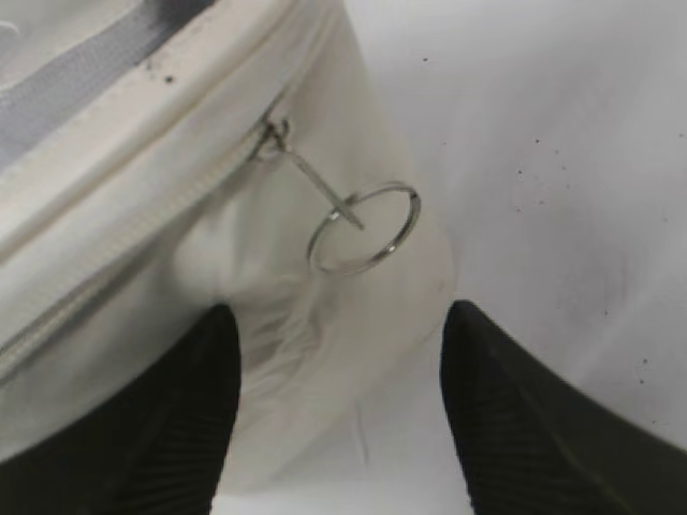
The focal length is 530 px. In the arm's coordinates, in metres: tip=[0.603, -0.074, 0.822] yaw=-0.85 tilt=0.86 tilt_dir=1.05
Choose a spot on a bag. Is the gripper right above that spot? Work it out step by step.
Bag: pixel (201, 155)
Going straight down, the gripper lands at: (414, 382)
Gap right in the image ~ -0.001 m
Gap up in the image ~ 0.021 m
Image right, in the arm's axes = (cos(yaw), sin(yaw)) = (cos(-0.85), sin(-0.85)) = (0.660, -0.751)
Image up, in the arm's axes = (-sin(yaw), cos(yaw)) = (0.751, 0.660)
Move = gap right * image right + gap up * image up = -0.001 * (0.660, -0.751) + 0.021 * (0.751, 0.660) = (0.015, 0.015) m
New position = tip + move = (0.603, -0.074) + (0.015, 0.015) = (0.618, -0.059) m
Distance to move = sqrt(0.015**2 + 0.015**2) = 0.021 m
Lined up (within 0.02 m)? 0.021 >= 0.02, so no
